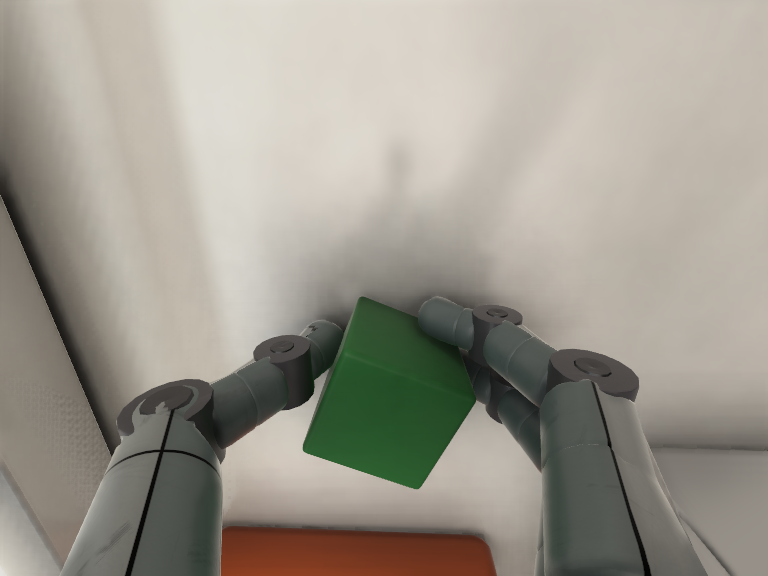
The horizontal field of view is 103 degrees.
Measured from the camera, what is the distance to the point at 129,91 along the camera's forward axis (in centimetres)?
10.3

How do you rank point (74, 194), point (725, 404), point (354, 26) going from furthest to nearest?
1. point (725, 404)
2. point (74, 194)
3. point (354, 26)

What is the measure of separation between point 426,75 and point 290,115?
47 millimetres

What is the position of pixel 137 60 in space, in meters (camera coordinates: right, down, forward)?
(-0.081, -0.075, 0.100)

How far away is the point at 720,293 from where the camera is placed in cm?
11.9

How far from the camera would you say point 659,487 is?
47 mm

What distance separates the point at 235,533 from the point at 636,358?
225mm

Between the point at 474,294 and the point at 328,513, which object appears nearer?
the point at 474,294

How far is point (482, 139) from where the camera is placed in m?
0.104

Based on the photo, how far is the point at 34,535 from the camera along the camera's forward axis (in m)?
0.125

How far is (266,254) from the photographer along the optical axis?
121 millimetres

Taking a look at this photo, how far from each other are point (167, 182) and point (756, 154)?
0.206 m

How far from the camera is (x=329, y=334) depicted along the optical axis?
11.5 centimetres

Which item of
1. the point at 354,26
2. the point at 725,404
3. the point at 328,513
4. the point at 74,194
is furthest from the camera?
the point at 328,513

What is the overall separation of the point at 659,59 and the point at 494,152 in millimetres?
54

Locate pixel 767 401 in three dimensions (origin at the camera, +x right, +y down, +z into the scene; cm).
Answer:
(17.0, 5.0, 13.5)

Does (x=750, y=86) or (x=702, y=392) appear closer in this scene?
(x=750, y=86)

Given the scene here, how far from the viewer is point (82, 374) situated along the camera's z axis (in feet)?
0.478

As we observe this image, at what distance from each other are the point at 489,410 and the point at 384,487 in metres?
0.091

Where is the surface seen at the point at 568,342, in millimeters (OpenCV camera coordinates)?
(78, 23, 129)

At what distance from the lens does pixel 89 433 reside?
14.4cm

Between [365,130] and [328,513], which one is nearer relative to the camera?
[365,130]

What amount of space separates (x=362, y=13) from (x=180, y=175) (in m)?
0.083
